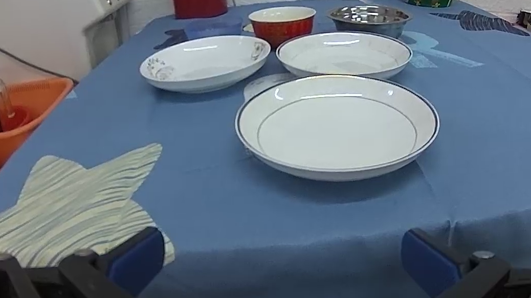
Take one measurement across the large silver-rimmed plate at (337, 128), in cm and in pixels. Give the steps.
True size ≈ 17.1 cm
Opposite edges: (236, 128), (438, 128)
Apparent size = 438 - 236 = 202 px
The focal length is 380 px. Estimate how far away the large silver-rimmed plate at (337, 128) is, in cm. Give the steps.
Depth = focal length × true size / apparent size = 380 × 17.1 / 202 = 32.2 cm
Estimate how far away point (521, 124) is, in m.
0.351
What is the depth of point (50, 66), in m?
0.777
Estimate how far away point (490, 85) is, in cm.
43.7
